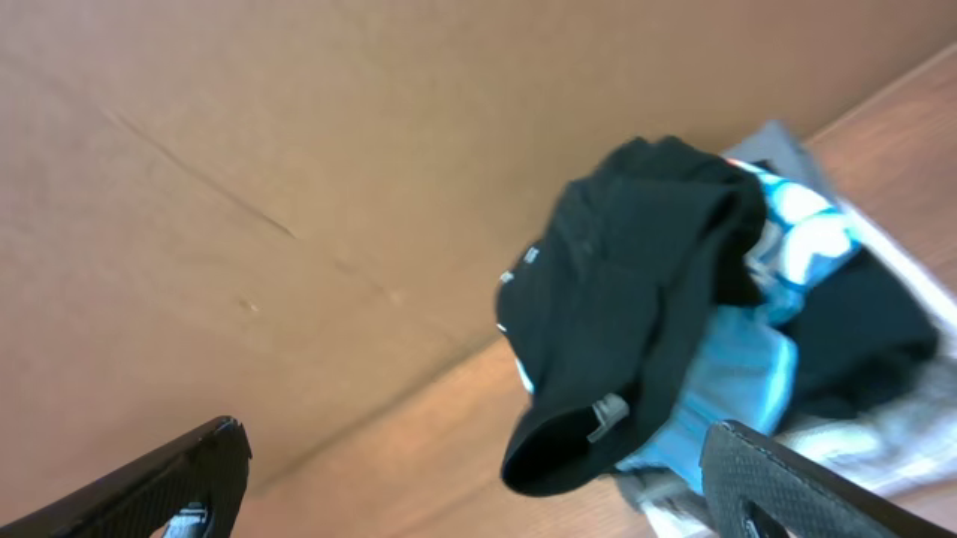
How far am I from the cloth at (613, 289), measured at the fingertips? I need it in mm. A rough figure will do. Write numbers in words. one hundred ninety-seven millimetres
